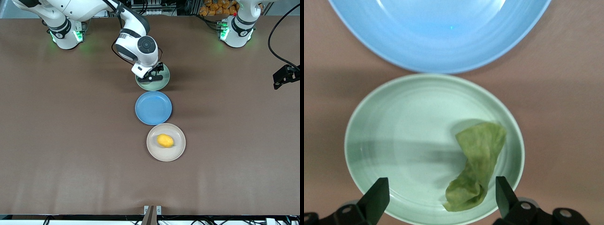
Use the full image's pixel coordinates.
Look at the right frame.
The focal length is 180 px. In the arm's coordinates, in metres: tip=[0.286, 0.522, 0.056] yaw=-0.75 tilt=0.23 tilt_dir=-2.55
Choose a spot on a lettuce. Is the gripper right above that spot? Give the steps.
Lettuce: at (476, 164)
Spot straight below the gripper: (448, 146)
Error right in the picture ≈ 0.032 m
Error up in the picture ≈ -0.007 m
Picture right, in the arm's axes = (cos(yaw), sin(yaw)) = (cos(-0.75), sin(-0.75)) = (0.732, -0.682)
Picture up, in the arm's axes = (-sin(yaw), cos(yaw)) = (0.682, 0.732)
Move = error right · picture right + error up · picture up = 0.032 · (0.732, -0.682) + (-0.007) · (0.682, 0.732) = (0.019, -0.027) m
New position = tip + move = (0.286, 0.522) + (0.019, -0.027) = (0.305, 0.495) m
Length of the move = √(0.019² + (-0.027)²) = 0.033 m
Lined up (within 0.02 m)? 0.033 ≥ 0.02, so no
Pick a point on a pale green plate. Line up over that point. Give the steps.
Pale green plate: at (411, 136)
Spot straight below the gripper: (448, 146)
Error right in the picture ≈ -0.043 m
Error up in the picture ≈ 0.014 m
Picture right, in the arm's axes = (cos(yaw), sin(yaw)) = (cos(-0.75), sin(-0.75)) = (0.732, -0.682)
Picture up, in the arm's axes = (-sin(yaw), cos(yaw)) = (0.682, 0.732)
Move = error right · picture right + error up · picture up = -0.043 · (0.732, -0.682) + 0.014 · (0.682, 0.732) = (-0.022, 0.040) m
New position = tip + move = (0.286, 0.522) + (-0.022, 0.040) = (0.264, 0.562) m
Length of the move = √((-0.022)² + 0.040²) = 0.046 m
Lined up before the move (within 0.02 m)? 0.046 ≥ 0.02, so no
